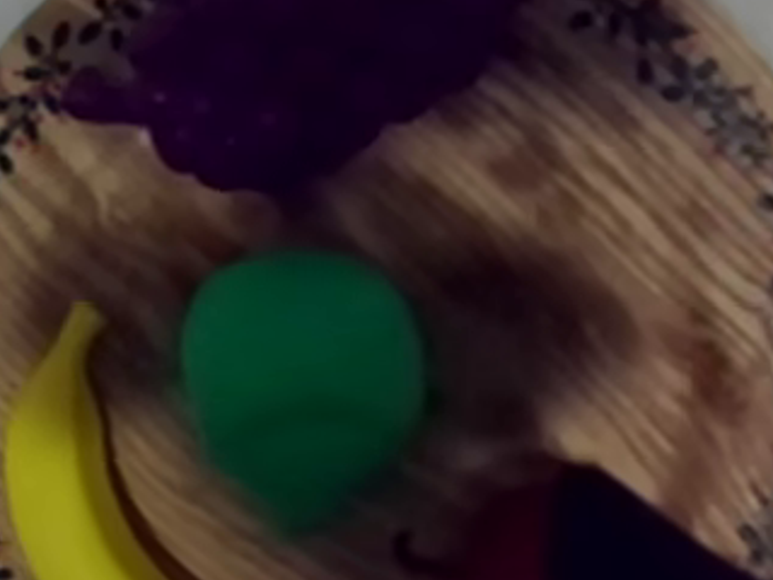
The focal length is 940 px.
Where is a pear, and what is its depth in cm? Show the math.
Location: (305, 385)
Edges: (208, 280), (393, 464)
Apparent size = √((393 - 208)² + (464 - 280)²) = 261 px
Real size ≈ 6.4 cm
Distance from the camera = focal length × real size / apparent size = 940 × 6.4 / 261 = 23.0 cm
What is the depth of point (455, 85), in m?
0.246
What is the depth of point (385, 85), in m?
0.229
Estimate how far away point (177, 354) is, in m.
0.283
